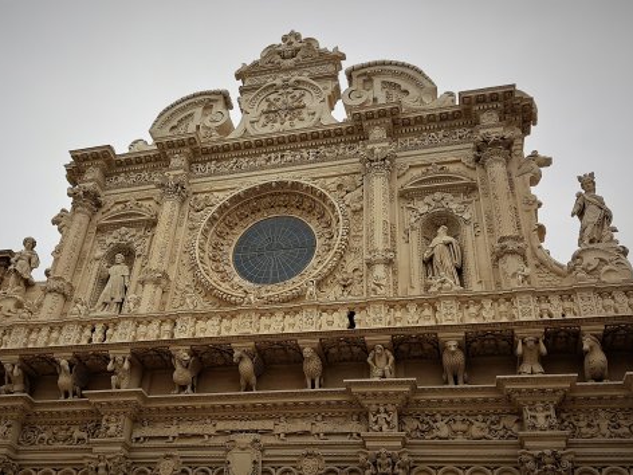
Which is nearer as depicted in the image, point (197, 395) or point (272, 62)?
point (197, 395)

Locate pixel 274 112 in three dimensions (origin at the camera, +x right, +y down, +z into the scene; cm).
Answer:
(-112, -331, 1715)

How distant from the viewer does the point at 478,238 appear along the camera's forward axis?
1350 cm

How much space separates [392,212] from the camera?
14.2m

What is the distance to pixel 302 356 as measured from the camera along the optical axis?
1164cm

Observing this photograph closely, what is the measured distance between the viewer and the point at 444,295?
11.4 meters

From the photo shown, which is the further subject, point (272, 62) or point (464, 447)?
point (272, 62)

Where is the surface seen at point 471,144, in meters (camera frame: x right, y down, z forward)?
(3.49, -2.11, 15.00)

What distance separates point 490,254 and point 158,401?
22.9 ft

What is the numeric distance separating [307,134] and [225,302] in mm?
4814

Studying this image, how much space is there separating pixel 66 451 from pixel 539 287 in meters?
8.94

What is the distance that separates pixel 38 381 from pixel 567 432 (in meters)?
10.0

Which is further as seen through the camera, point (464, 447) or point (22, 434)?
point (22, 434)

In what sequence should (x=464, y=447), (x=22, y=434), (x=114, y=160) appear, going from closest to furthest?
(x=464, y=447) → (x=22, y=434) → (x=114, y=160)

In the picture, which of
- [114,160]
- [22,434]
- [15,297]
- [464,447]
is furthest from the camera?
[114,160]

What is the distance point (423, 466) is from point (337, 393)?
177cm

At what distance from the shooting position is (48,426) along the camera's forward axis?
12311 millimetres

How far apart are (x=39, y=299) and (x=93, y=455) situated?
5061 millimetres

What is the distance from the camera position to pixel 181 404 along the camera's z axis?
1157 centimetres

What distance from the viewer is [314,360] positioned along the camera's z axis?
37.0 ft

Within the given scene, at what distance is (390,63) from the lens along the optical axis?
17.1 metres

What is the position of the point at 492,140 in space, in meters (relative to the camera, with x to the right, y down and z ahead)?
(3.78, -2.09, 14.28)

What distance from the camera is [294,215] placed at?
15670 mm
